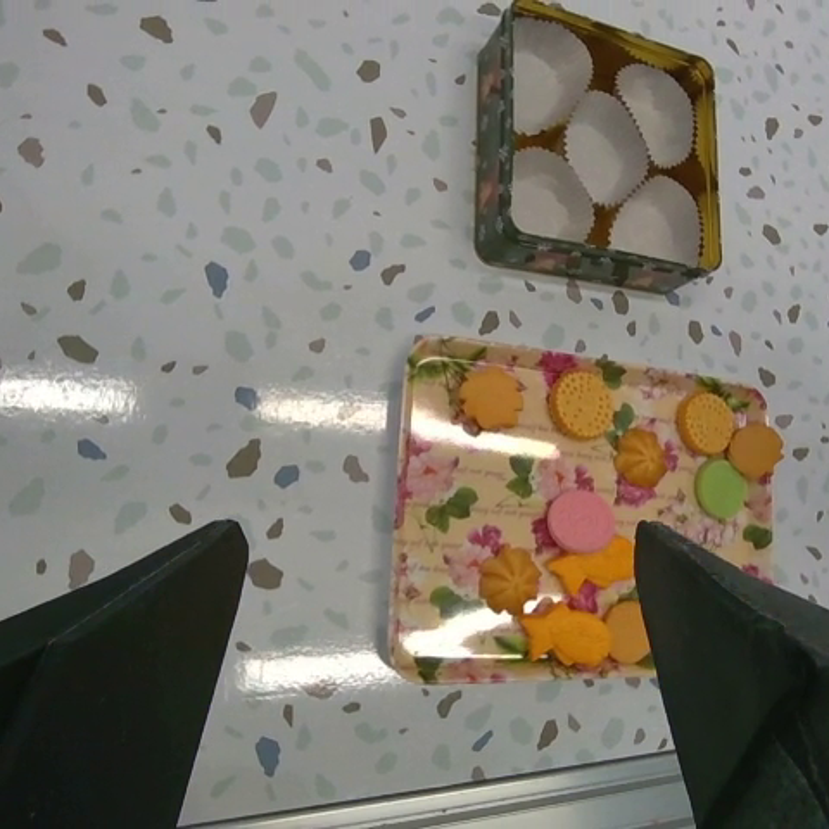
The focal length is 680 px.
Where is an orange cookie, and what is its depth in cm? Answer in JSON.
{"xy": [707, 423], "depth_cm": 50.1}
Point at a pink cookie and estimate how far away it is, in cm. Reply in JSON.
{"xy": [579, 517], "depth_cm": 44.4}
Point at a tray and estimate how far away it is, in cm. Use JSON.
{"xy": [475, 493], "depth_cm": 43.5}
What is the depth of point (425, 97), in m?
0.465
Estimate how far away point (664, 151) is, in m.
0.503
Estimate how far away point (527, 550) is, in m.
0.443
